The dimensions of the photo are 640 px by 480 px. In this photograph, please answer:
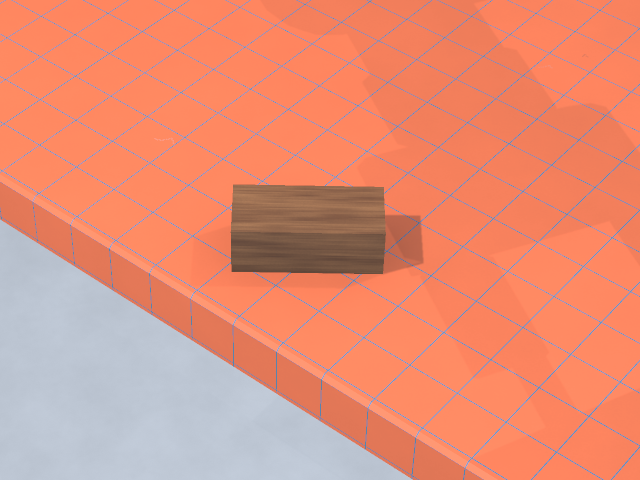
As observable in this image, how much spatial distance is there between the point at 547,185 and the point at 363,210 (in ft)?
0.329

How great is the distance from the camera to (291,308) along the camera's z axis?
71.8 cm

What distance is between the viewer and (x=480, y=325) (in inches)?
28.09

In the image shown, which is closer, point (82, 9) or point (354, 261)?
point (354, 261)

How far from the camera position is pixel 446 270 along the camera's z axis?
2.417 ft

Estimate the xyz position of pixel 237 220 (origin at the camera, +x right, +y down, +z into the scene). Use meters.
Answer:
(-0.035, -0.008, 0.722)

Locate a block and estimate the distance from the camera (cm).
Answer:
[308,229], 71.9 cm

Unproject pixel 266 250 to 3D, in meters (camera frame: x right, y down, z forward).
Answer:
(-0.023, 0.004, 0.724)

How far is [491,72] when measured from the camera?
0.838m

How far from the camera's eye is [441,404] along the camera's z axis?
681 mm

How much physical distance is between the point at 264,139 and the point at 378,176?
5.8 cm

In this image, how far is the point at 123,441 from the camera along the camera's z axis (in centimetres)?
162.2

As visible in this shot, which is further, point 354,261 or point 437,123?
point 437,123

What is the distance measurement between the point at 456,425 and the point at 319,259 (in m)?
0.101

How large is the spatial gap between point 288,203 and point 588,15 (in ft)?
0.762

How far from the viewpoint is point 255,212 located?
0.726 metres

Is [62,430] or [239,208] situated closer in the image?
[239,208]

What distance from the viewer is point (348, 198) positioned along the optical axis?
733 millimetres
